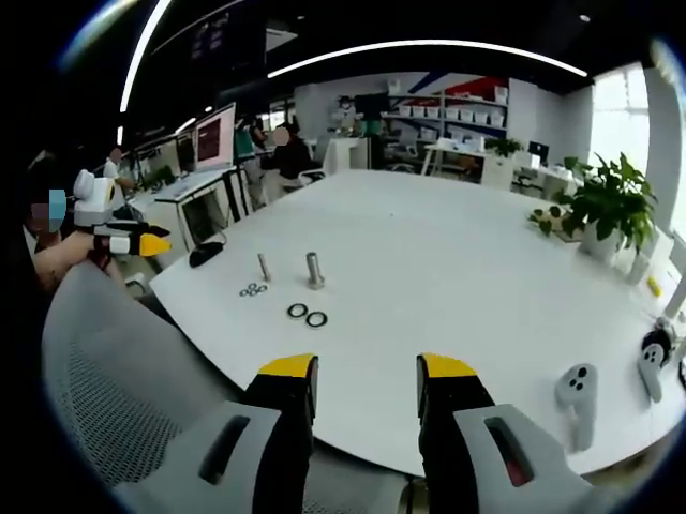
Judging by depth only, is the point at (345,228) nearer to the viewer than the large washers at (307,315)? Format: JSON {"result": false}
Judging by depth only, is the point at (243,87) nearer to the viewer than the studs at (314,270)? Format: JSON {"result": false}
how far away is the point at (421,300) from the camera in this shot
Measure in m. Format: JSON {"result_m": 0.373}
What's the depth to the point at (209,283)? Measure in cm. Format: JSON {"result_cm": 43.4}
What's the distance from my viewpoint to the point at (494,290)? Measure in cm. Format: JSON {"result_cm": 37.5}
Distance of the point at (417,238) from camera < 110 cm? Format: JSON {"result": true}
